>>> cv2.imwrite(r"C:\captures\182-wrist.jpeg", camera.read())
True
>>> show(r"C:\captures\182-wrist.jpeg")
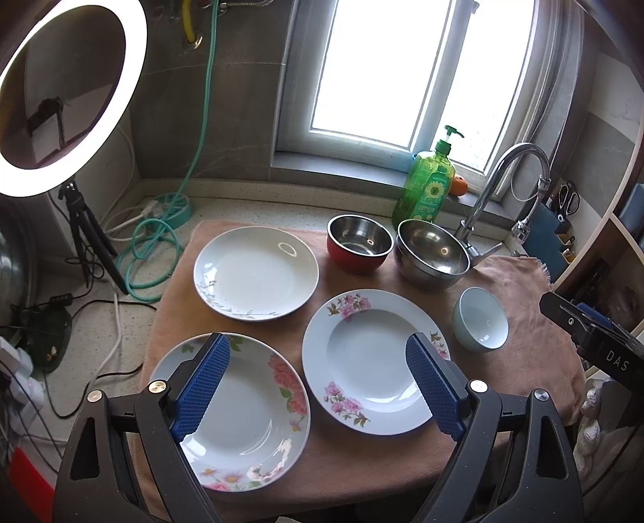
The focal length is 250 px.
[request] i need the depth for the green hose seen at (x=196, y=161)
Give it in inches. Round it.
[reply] 16 inches
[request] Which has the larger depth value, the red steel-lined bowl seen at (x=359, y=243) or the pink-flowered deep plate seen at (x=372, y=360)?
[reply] The red steel-lined bowl
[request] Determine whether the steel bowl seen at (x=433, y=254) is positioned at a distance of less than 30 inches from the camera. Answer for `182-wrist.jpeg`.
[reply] Yes
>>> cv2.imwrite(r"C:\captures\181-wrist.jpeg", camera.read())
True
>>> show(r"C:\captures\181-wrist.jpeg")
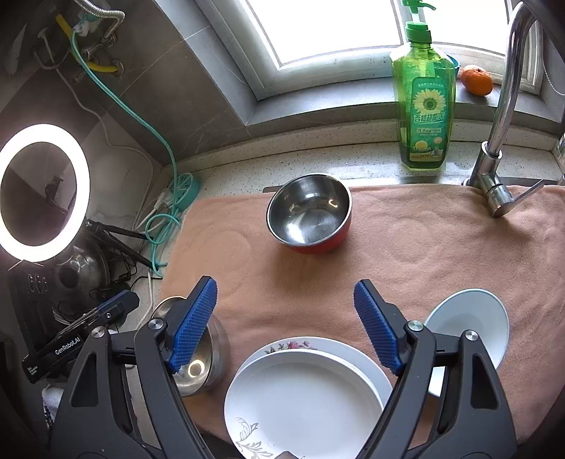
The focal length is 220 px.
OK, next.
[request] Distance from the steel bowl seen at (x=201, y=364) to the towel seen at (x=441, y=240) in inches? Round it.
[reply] 14 inches
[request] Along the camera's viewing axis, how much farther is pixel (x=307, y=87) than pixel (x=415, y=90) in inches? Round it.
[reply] 9 inches
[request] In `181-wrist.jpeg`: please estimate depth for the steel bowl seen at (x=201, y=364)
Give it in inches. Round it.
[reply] 9 inches
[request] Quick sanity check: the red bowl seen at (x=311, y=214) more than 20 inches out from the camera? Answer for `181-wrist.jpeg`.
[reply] No
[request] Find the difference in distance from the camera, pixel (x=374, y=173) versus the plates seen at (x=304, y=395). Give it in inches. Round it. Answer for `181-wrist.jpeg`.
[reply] 6 inches
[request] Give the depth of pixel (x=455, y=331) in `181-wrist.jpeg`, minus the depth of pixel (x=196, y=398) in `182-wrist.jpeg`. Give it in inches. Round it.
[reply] 3 inches
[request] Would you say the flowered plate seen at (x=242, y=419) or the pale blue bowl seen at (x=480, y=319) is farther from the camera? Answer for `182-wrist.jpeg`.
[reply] The pale blue bowl
